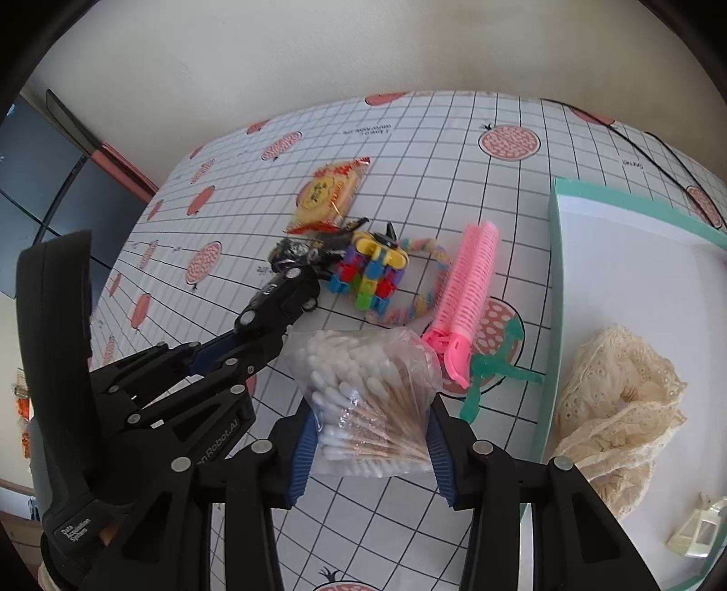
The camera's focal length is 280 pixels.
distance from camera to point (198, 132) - 61.1 centimetres
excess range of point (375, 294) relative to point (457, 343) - 2.8 centimetres
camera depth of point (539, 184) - 18.5 centimetres
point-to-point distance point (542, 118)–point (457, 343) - 29.2 centimetres
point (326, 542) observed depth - 14.7 centimetres
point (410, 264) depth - 20.0 centimetres
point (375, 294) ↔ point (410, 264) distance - 4.9 centimetres
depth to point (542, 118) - 20.8 centimetres
